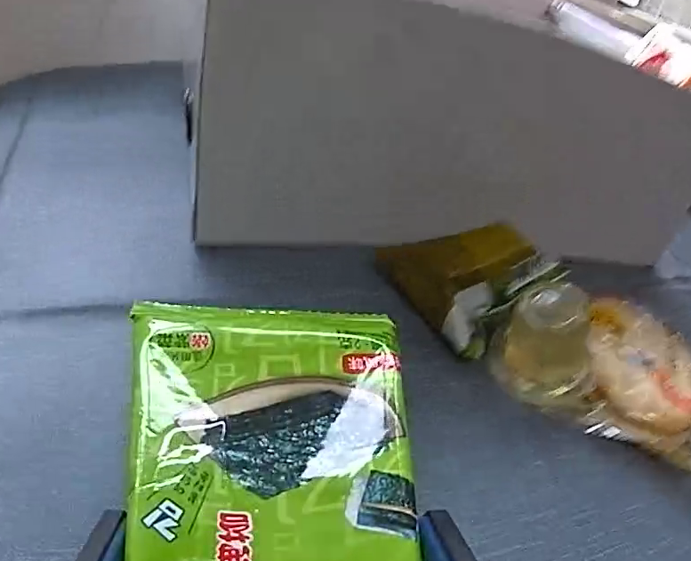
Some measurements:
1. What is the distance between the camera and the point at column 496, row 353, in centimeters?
It's roughly 21.3 centimeters from the lens.
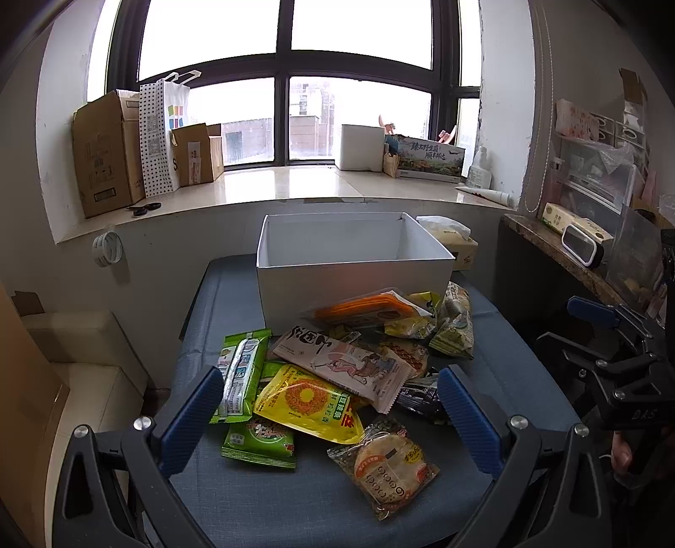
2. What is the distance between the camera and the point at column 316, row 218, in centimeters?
It's roughly 48.9 centimeters from the lens.
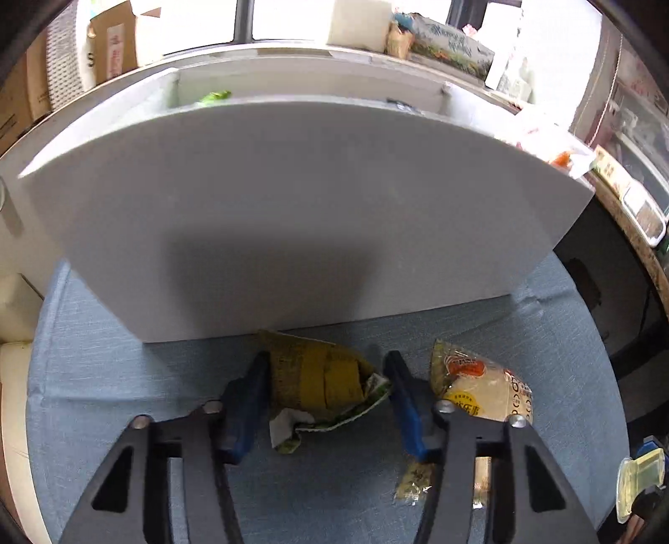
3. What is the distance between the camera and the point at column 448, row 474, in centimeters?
It's roughly 4.5 centimeters from the lens.
